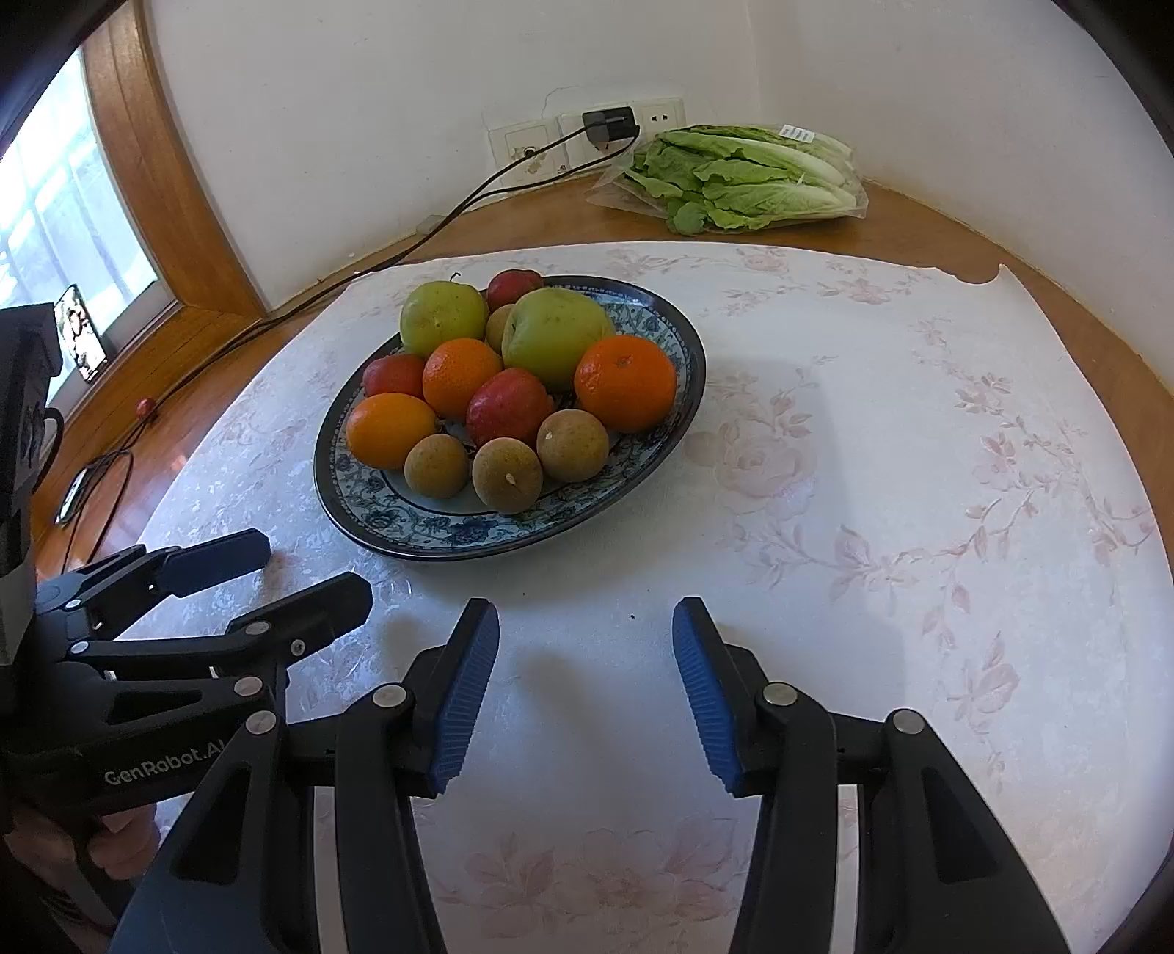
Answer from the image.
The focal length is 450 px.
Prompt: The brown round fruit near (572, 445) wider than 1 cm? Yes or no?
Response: yes

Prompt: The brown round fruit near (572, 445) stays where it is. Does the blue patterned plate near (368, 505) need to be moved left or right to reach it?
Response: right

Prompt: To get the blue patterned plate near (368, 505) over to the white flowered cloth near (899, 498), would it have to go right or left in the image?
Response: right

